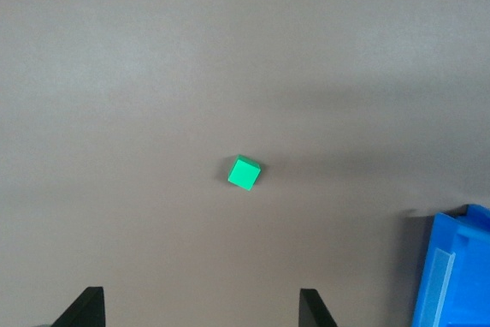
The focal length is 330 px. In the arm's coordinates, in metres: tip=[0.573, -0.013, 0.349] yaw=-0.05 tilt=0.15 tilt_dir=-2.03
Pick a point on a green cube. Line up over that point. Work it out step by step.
Green cube: at (243, 173)
Where the gripper would land: (229, 177)
Gap right in the image ≈ 0.020 m
Gap up in the image ≈ 0.006 m
Image right, in the arm's axes = (cos(yaw), sin(yaw)) = (cos(-0.05), sin(-0.05)) = (0.999, -0.050)
Image up, in the arm's axes = (-sin(yaw), cos(yaw)) = (0.050, 0.999)
Move = gap right × image right + gap up × image up = 0.020 × (0.999, -0.050) + 0.006 × (0.050, 0.999) = (0.020, 0.005) m
Target = tip + move = (0.573, -0.013) + (0.020, 0.005) = (0.593, -0.008) m
Length of the move = √(0.020² + 0.005²) = 0.021 m
Lined up before moving (within 0.02 m)? 0.021 ≥ 0.02, so no
